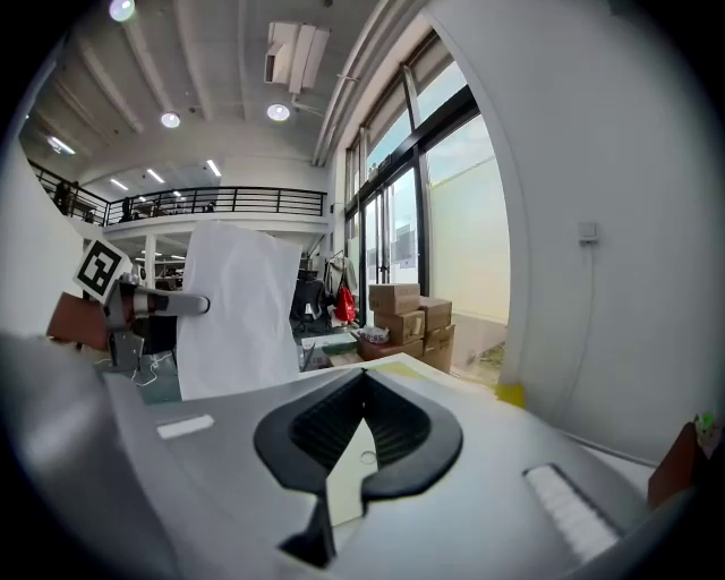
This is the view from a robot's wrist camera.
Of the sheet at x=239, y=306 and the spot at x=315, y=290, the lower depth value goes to the sheet at x=239, y=306.
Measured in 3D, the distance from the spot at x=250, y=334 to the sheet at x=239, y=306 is 0.050 m.
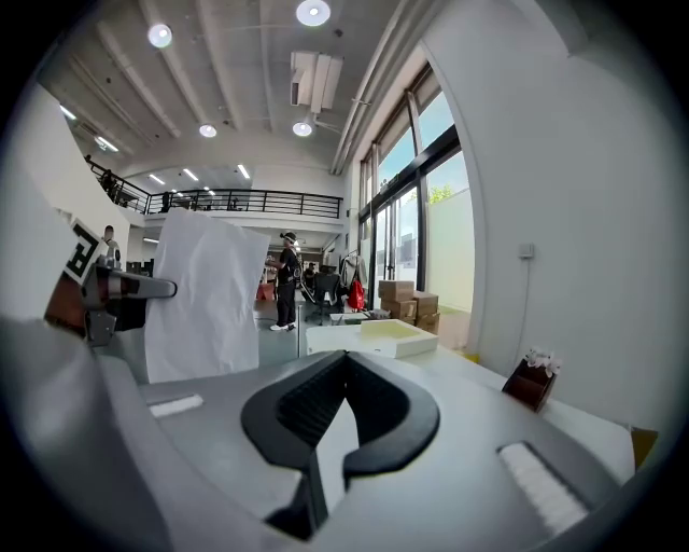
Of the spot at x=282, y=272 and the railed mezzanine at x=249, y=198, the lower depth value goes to the spot at x=282, y=272.
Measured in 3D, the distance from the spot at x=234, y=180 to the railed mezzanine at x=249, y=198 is 1.362 m.
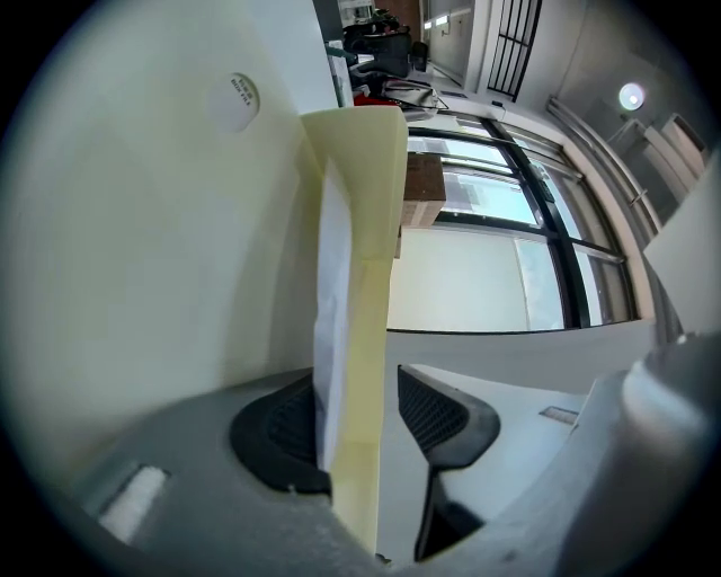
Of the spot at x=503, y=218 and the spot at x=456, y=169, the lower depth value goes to the spot at x=503, y=218.
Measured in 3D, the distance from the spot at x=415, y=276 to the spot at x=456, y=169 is 1.356 m.
